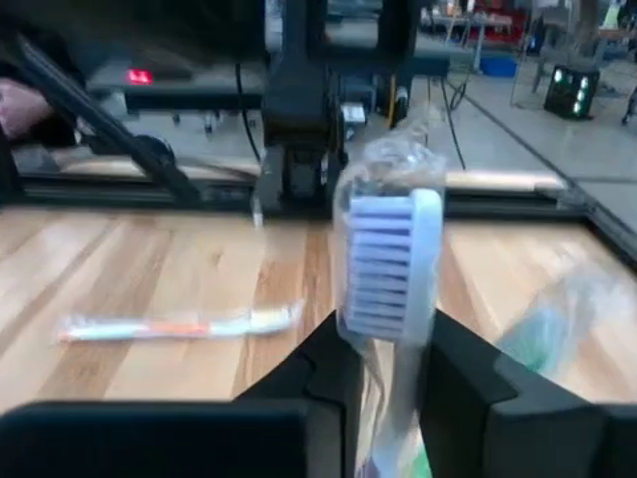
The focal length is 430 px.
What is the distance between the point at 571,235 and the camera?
0.52 meters

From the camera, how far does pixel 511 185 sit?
0.61 metres

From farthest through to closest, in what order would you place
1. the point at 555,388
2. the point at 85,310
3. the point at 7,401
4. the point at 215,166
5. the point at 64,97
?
the point at 215,166 → the point at 64,97 → the point at 85,310 → the point at 7,401 → the point at 555,388

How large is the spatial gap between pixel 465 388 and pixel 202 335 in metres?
0.32

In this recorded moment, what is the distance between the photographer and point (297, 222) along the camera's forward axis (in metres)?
0.52

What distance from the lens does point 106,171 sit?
23.17 inches

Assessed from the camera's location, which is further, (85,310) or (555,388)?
(85,310)

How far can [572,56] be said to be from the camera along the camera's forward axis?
457.9 centimetres

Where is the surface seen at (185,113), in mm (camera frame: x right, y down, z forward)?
(-261, -248, 867)

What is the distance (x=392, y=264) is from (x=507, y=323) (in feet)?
1.12

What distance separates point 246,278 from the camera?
42.5 centimetres

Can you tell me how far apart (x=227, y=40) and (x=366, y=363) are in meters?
0.09

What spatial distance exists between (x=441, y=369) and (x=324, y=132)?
42.3cm

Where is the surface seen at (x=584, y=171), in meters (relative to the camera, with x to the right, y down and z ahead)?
(1.968, -0.496, 3.055)

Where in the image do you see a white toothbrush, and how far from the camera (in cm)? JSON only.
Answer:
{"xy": [386, 287], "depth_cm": 8.0}

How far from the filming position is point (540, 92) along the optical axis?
4953 mm

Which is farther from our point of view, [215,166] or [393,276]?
[215,166]

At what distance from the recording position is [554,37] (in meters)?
5.08
